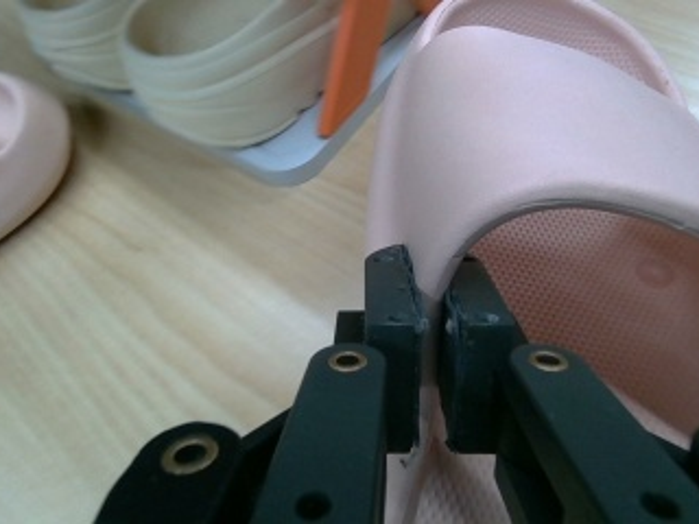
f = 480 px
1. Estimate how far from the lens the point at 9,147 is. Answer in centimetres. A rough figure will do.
about 24 cm
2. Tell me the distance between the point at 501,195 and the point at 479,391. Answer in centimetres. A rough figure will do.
about 4 cm
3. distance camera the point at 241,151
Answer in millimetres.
about 251 mm
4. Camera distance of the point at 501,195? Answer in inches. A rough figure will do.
about 3 in
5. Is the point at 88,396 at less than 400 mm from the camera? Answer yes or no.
yes
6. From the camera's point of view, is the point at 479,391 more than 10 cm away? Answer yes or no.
no
